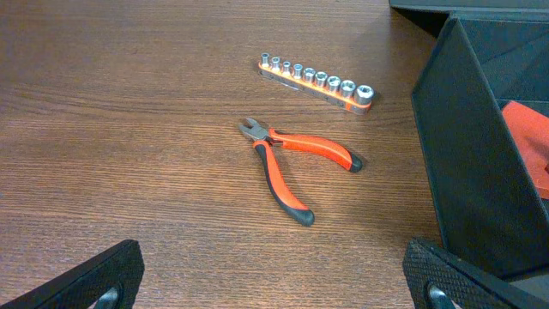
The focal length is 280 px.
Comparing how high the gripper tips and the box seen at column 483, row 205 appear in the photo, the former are lower.
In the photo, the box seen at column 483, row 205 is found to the right of the gripper.
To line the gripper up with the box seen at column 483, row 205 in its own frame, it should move 11.9 cm right and 2.3 cm down.
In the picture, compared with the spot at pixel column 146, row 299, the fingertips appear higher.
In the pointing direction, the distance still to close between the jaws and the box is 5.8 cm.
